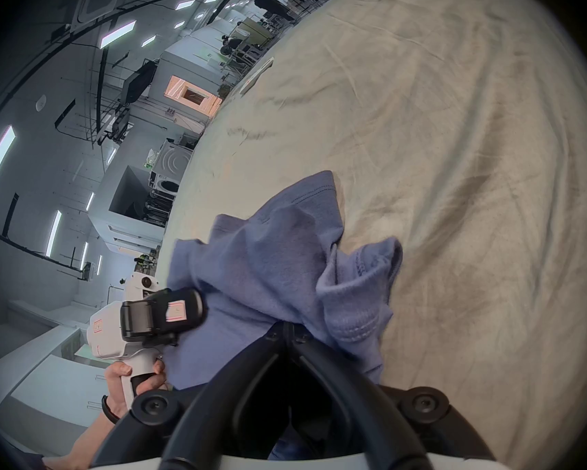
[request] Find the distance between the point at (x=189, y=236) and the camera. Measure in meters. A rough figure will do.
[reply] 0.39 meters
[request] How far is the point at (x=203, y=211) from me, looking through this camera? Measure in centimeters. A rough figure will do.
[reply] 35 centimeters
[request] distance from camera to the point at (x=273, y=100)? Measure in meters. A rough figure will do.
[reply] 0.26 meters
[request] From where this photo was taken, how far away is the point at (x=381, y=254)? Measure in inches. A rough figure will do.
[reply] 3 inches
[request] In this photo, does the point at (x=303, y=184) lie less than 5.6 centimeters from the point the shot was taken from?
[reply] no
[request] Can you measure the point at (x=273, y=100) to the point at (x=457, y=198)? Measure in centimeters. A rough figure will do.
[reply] 30 centimeters
